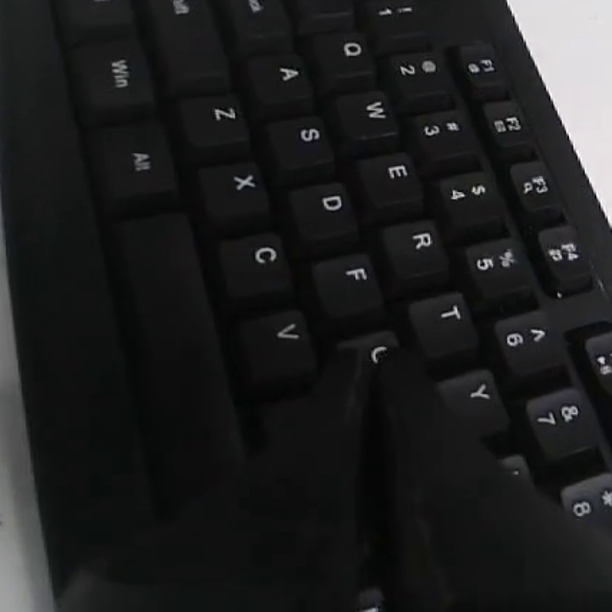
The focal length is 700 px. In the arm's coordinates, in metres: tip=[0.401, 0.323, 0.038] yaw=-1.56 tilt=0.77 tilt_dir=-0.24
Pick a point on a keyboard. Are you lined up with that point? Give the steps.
Keyboard: pixel (194, 284)
Spot straight below the gripper: (335, 452)
Gap right in the picture ≈ -0.032 m
Gap up in the picture ≈ 0.034 m
Picture right, in the arm's axes = (cos(yaw), sin(yaw)) = (cos(-1.56), sin(-1.56)) = (0.011, -1.000)
Picture up, in the arm's axes = (-sin(yaw), cos(yaw)) = (1.000, 0.011)
Move = gap right × picture right + gap up × picture up = -0.032 × (0.011, -1.000) + 0.034 × (1.000, 0.011) = (0.034, 0.032) m
New position = tip + move = (0.401, 0.323) + (0.034, 0.032) = (0.435, 0.355) m
Length of the move = √(0.034² + 0.032²) = 0.047 m
Lined up (within 0.02 m)? 0.047 ≥ 0.02, so no
